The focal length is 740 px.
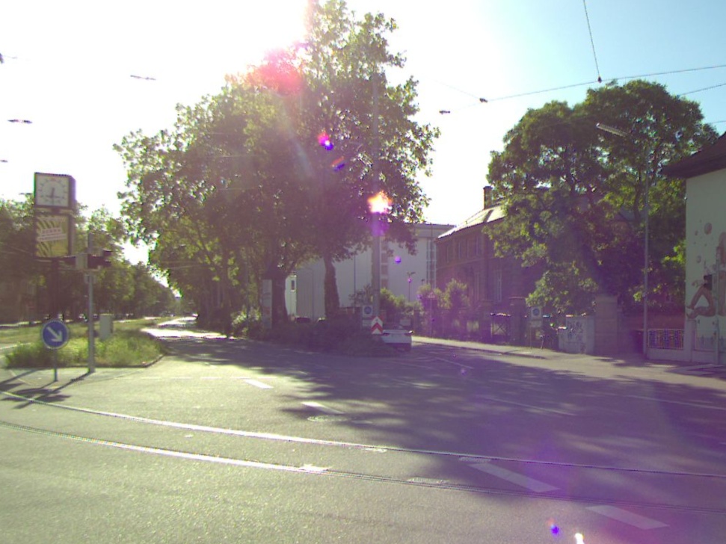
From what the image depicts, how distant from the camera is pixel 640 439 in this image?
340 inches

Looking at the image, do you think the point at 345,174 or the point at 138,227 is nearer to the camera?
the point at 345,174

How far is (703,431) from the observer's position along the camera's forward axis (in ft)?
30.3

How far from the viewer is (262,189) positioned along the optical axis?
53.4m

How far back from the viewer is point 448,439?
28.5 ft

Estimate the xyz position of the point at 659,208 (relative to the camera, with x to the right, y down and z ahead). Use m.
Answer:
(13.56, -2.85, 32.99)

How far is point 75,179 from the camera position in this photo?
933 inches

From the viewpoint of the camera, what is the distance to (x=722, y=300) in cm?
2423

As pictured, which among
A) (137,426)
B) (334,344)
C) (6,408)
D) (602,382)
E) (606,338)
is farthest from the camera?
(334,344)

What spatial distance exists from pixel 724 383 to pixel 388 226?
23177mm

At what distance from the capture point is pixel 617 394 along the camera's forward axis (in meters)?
14.0

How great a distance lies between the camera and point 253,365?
21.8 meters

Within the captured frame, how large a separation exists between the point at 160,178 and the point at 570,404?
62866mm

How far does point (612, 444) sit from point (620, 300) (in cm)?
2509

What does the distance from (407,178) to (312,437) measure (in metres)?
28.7

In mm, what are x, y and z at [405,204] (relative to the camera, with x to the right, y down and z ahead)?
(2394, -3553, 40953)

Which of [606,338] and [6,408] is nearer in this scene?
[6,408]

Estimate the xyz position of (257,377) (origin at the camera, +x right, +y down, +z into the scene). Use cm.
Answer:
(-244, 239, 1758)

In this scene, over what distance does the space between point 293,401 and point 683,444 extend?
6.48 m

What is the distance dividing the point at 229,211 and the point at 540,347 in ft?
87.4

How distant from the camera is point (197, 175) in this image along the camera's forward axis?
60.8 metres

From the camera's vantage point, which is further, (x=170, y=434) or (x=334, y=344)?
(x=334, y=344)

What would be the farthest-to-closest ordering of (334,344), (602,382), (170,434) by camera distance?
(334,344), (602,382), (170,434)
